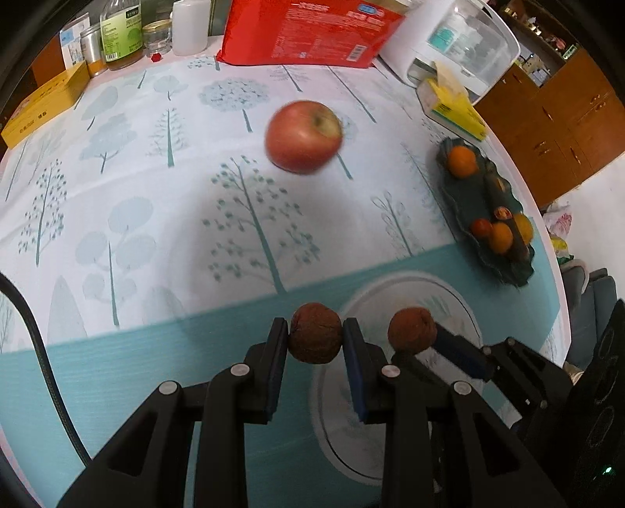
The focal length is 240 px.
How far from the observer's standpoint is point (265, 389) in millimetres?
71

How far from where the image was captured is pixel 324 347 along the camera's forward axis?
0.11 meters

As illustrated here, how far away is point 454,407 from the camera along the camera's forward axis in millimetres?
54

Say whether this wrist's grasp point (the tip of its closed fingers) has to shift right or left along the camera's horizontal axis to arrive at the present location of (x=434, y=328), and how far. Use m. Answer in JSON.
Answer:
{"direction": "right", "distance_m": 0.073}

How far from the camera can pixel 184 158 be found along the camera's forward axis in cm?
18.0

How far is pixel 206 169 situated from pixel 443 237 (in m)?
0.25

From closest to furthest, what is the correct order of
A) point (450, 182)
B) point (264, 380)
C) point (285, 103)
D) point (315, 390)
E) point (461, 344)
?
point (264, 380)
point (461, 344)
point (315, 390)
point (285, 103)
point (450, 182)

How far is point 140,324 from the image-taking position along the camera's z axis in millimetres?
133

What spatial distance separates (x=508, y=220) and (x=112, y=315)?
43.8 cm

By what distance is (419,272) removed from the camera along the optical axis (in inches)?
8.29

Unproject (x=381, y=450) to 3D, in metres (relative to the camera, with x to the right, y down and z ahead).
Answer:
(0.058, 0.153, 0.149)

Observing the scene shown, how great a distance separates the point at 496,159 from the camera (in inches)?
15.17

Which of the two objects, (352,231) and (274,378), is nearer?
(274,378)

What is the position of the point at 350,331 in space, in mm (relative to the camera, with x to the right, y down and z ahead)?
(17, 30, 104)

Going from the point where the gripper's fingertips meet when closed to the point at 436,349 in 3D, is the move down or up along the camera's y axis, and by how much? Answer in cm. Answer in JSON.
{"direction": "down", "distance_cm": 2.2}

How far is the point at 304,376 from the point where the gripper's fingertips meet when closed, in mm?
50

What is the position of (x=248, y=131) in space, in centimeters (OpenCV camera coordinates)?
(-6.3, -13.3, 20.7)

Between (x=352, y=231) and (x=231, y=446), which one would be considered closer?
(x=231, y=446)

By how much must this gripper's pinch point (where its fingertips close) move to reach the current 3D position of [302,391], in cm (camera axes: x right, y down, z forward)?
(-0.6, 5.3, 2.1)

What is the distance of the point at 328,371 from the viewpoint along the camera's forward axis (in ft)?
0.53

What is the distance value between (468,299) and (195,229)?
27.5 centimetres

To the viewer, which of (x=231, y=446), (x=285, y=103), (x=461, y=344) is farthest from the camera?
(x=285, y=103)

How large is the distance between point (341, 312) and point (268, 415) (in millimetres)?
119

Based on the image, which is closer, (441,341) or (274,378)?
(274,378)

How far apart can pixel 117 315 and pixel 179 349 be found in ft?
0.18

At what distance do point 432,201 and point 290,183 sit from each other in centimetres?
16.8

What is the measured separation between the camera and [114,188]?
0.15 meters
